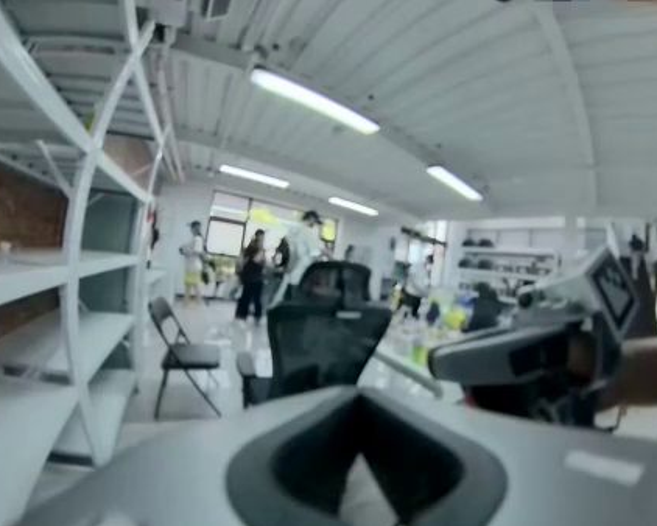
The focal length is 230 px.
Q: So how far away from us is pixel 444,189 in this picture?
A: 3851mm
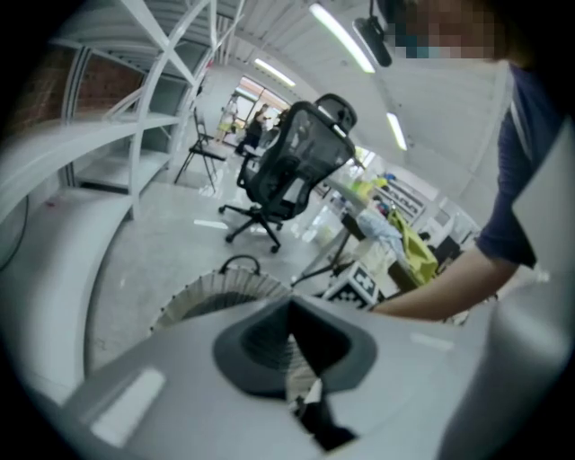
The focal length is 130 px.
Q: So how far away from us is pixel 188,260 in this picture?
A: 678mm
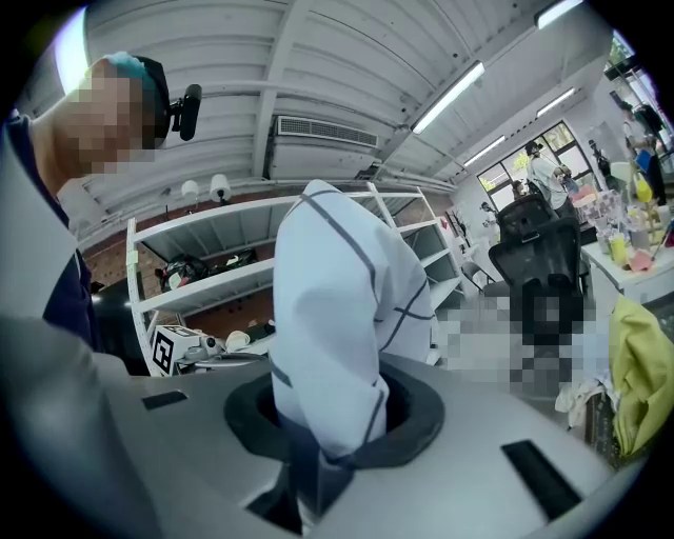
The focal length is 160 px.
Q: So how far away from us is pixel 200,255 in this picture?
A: 1123mm
